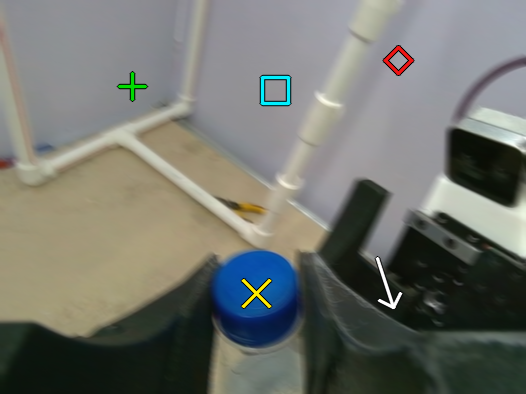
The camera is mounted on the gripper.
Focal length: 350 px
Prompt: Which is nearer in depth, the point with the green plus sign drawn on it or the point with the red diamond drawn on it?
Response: The point with the red diamond drawn on it.

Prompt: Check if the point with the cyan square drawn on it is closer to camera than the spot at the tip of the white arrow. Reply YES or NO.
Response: NO.

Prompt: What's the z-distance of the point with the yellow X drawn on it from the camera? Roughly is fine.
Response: 12 centimetres.

